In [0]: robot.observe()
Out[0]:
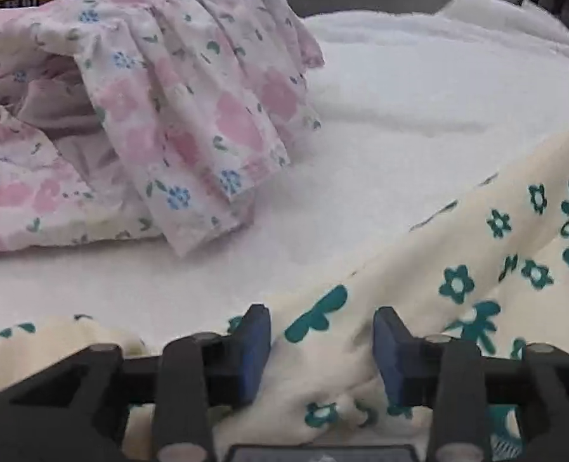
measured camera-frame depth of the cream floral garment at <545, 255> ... 7.2 inches.
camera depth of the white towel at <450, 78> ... 16.7 inches.
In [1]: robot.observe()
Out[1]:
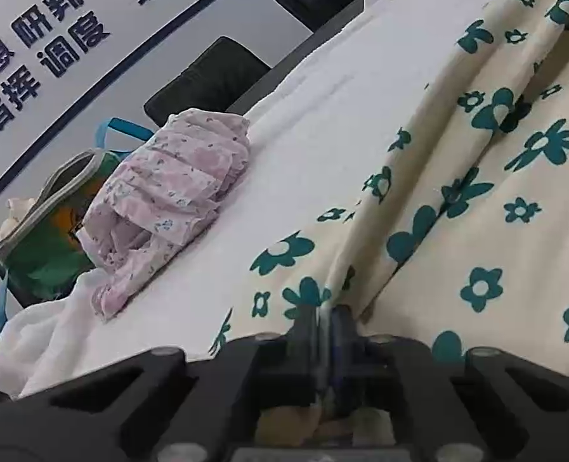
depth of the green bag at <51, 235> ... 28.1 inches.
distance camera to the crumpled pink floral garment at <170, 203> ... 16.5 inches.
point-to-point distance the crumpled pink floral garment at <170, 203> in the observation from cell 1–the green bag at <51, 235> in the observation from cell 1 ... 16.2 inches.
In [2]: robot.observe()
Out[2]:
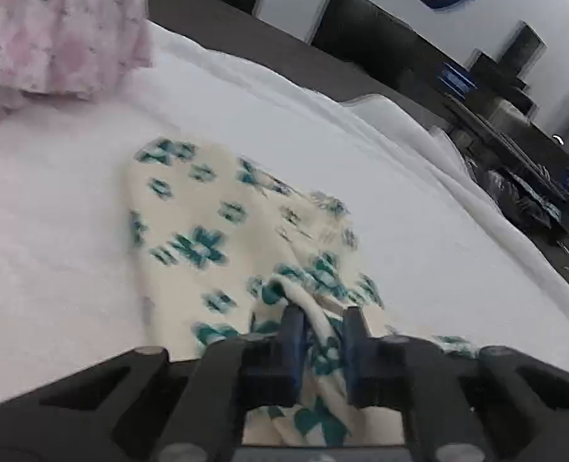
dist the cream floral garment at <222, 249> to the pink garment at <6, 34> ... 7.7 inches.
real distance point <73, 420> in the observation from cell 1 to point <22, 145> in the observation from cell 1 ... 107.8 inches.
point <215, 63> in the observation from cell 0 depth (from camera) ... 8.3 inches.
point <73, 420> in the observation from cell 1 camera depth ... 2.6 inches.
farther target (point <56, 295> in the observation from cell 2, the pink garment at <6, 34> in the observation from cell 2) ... The pink garment at <6, 34> in the observation from cell 2.
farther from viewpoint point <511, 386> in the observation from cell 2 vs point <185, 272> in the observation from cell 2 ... Point <185, 272> in the observation from cell 2.
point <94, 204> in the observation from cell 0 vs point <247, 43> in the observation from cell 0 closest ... Point <94, 204> in the observation from cell 0.
